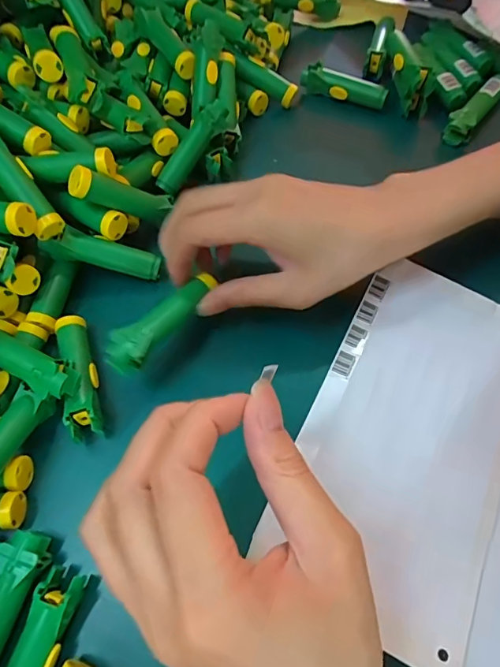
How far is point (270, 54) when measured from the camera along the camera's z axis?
40.8cm

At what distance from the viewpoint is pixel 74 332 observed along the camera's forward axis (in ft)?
0.938

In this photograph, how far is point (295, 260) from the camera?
0.815ft

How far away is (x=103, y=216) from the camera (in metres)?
0.296

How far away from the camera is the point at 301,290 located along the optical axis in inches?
10.11

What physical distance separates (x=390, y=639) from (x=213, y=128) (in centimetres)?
34.2

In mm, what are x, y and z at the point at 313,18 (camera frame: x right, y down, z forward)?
(65, -324, 458)

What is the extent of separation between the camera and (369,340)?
0.276 m

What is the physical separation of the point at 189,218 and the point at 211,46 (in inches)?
7.25

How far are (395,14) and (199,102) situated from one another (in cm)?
23.3

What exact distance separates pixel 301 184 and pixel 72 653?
0.869ft

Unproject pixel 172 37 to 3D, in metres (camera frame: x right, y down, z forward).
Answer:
(-0.065, -0.246, 0.371)

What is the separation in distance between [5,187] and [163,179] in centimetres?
10.7

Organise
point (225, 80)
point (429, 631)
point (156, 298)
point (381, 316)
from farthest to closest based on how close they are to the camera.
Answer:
1. point (225, 80)
2. point (156, 298)
3. point (381, 316)
4. point (429, 631)

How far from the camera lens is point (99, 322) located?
0.307 metres

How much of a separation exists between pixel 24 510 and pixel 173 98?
1.050 feet

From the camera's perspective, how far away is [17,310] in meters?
0.291

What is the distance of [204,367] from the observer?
0.287 metres

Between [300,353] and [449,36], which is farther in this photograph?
[449,36]

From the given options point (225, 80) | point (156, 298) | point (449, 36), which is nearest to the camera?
point (156, 298)

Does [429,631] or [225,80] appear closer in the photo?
[429,631]

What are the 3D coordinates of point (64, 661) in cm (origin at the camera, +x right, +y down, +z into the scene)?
(-8.9, 15.8, 21.4)
